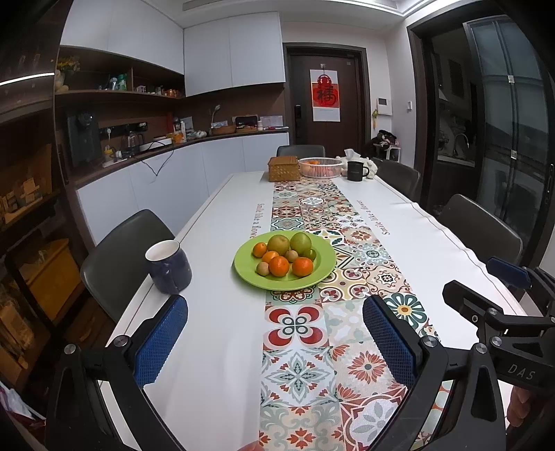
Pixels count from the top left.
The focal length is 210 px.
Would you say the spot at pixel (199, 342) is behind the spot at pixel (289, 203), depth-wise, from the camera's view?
no

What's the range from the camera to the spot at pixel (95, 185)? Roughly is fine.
Maybe 697 mm.

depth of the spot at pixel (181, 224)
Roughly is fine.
The depth is 1574 mm.

